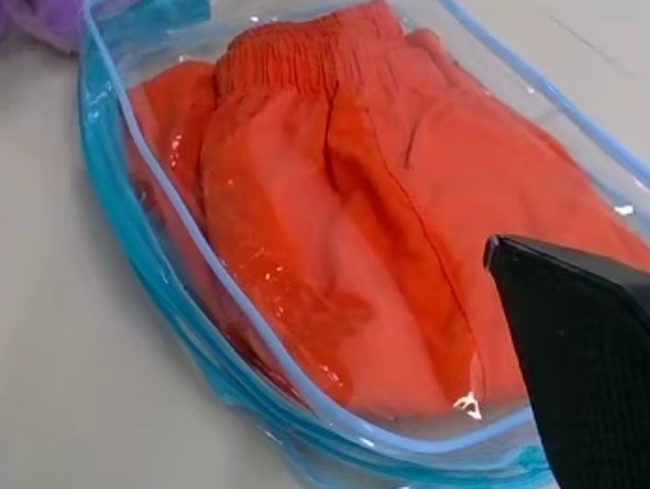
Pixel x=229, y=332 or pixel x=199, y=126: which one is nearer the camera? Pixel x=229, y=332 is nearer.
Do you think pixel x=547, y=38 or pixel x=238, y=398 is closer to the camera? Pretty sure it's pixel x=238, y=398.
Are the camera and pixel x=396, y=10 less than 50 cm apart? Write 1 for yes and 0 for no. 1
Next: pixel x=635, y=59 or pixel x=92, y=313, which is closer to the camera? Pixel x=92, y=313 is closer.
